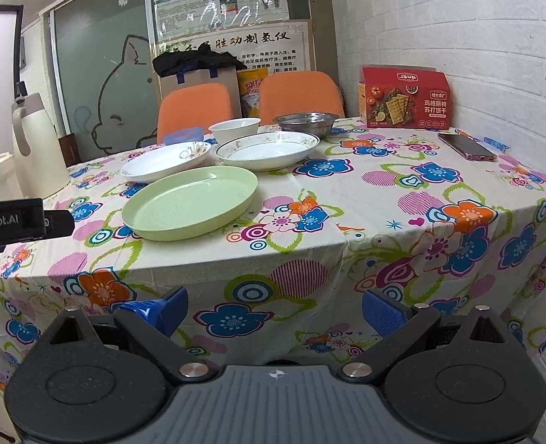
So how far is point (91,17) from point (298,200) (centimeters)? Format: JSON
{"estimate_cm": 201}
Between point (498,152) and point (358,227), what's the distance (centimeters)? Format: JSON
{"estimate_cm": 44}
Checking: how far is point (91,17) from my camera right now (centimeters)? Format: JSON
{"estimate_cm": 117}
